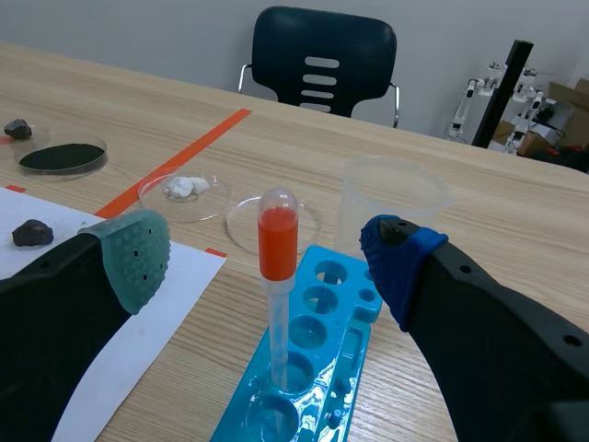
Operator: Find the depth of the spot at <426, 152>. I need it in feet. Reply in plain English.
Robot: The range from the camera to the spot at <426, 152> is 1.8 feet.
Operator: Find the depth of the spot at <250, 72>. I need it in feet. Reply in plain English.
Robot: The range from the camera to the spot at <250, 72> is 4.0 feet.
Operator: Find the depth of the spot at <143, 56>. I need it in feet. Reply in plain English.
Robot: The range from the camera to the spot at <143, 56> is 4.0 feet.
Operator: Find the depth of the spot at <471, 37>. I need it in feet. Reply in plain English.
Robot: The range from the camera to the spot at <471, 37> is 5.0 feet.
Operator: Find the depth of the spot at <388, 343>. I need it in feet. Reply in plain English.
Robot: The range from the camera to the spot at <388, 343> is 0.9 feet.
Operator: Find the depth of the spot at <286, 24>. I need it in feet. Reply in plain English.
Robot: The range from the camera to the spot at <286, 24> is 3.6 feet.
